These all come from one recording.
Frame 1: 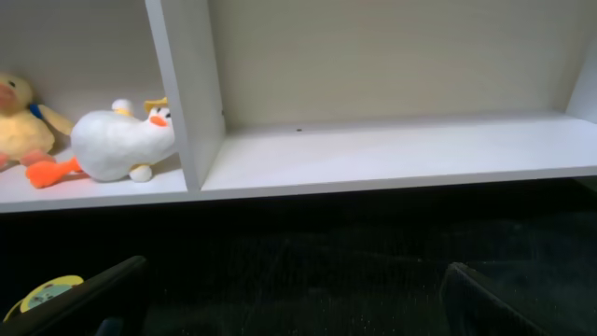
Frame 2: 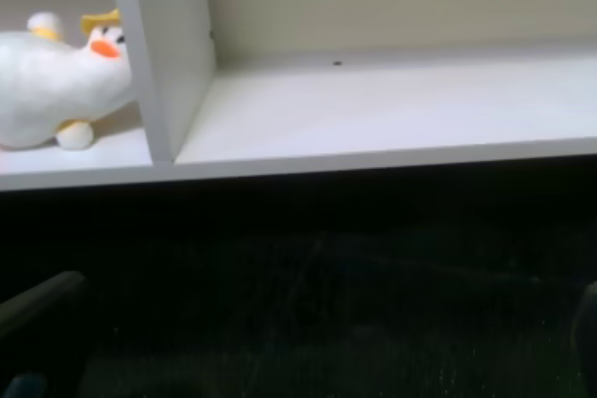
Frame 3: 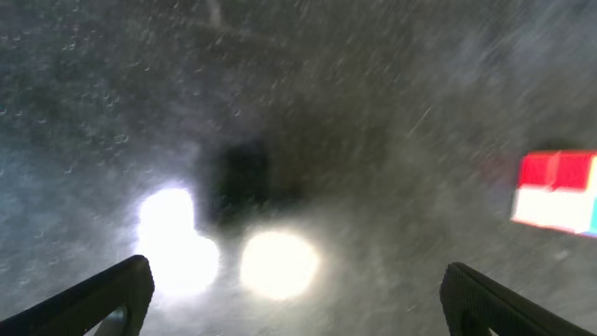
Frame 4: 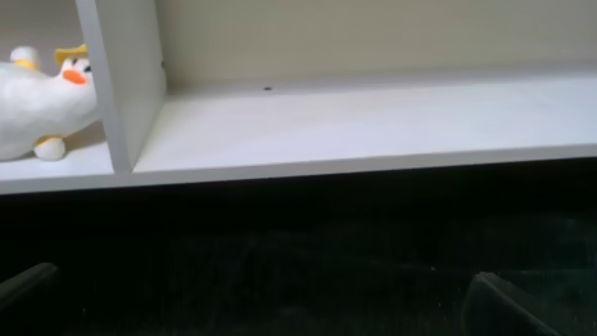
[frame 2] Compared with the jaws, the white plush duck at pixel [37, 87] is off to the left.
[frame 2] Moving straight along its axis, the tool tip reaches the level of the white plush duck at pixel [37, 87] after 21 centimeters.
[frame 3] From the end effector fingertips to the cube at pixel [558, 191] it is 21 centimeters.
